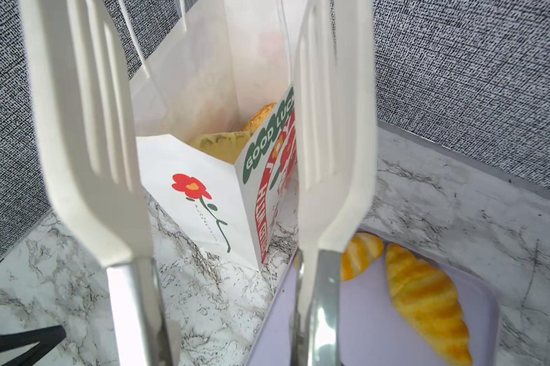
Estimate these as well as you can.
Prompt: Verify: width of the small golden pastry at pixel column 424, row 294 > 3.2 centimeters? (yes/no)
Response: yes

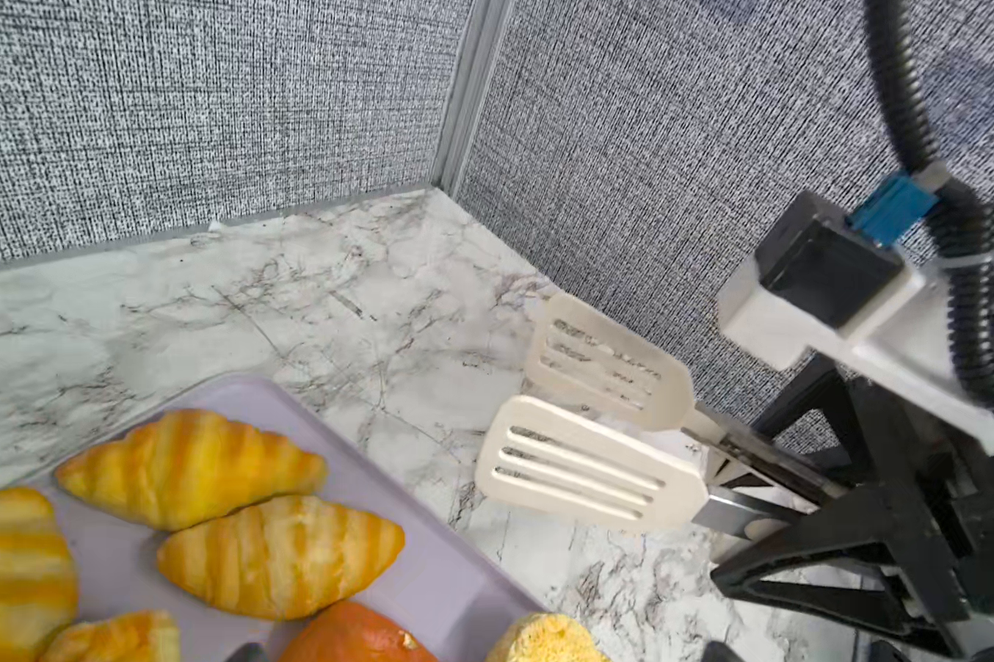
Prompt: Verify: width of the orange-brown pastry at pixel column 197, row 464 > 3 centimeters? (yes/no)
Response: yes

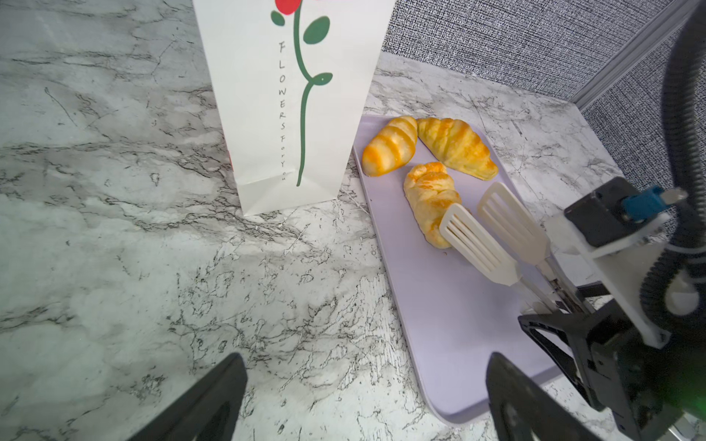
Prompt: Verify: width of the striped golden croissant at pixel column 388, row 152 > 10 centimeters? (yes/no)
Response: no

